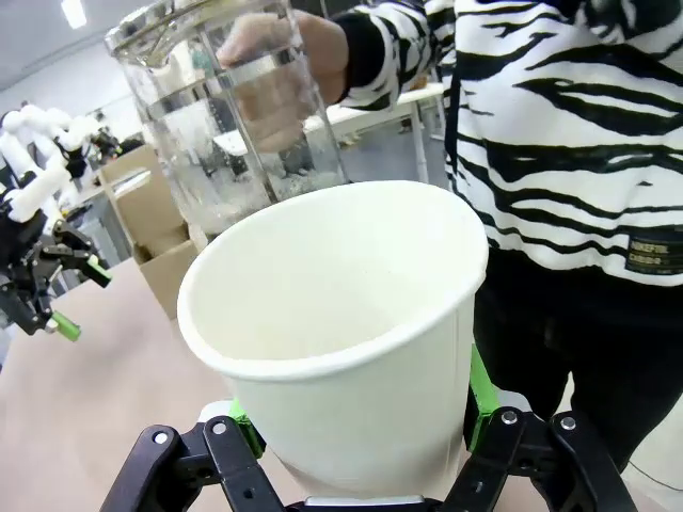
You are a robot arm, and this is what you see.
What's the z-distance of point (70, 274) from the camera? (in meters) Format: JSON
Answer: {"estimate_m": 1.78}
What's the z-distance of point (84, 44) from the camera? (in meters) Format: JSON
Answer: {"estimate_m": 4.22}
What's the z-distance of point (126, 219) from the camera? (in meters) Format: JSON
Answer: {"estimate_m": 0.50}
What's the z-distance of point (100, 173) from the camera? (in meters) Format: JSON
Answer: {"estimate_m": 0.46}
